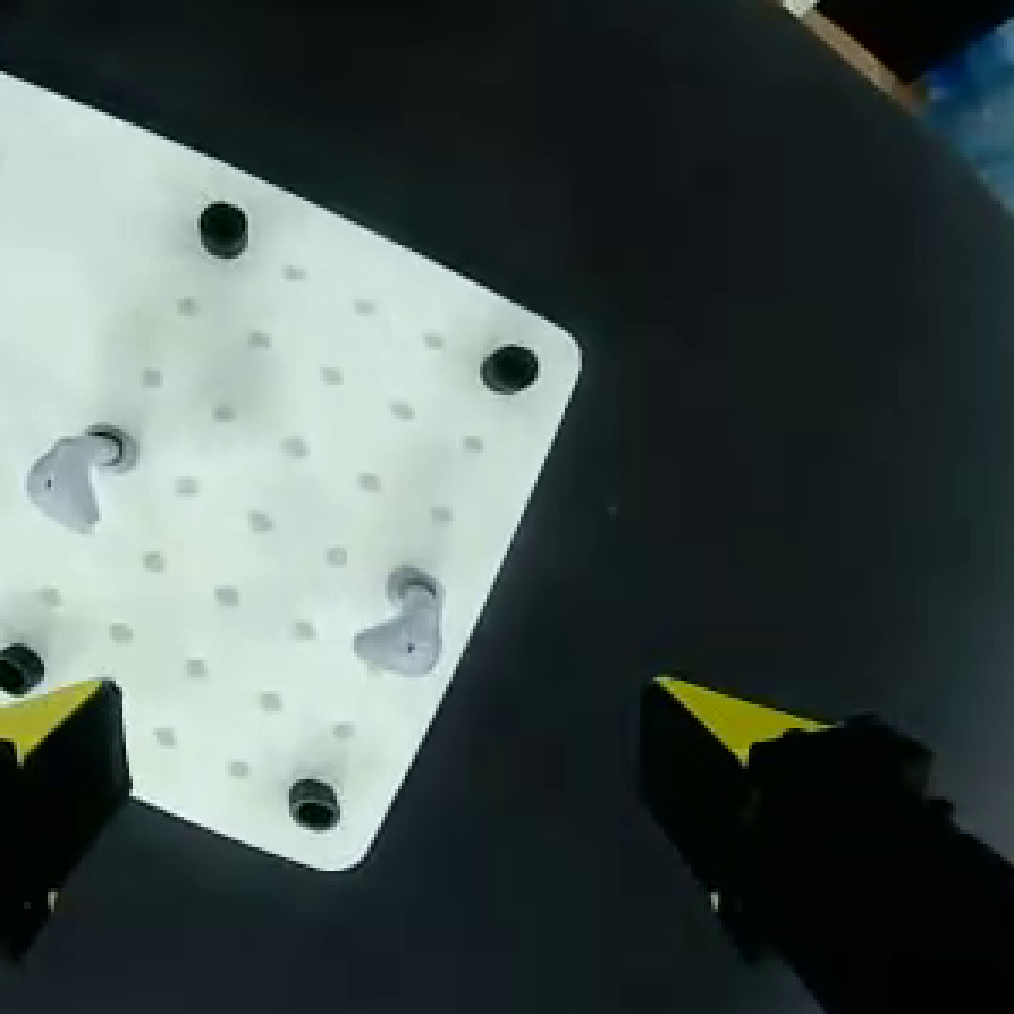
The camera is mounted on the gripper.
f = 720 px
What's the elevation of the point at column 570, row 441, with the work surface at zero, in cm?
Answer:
approx. 0.0cm
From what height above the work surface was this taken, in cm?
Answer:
approx. 18.1cm
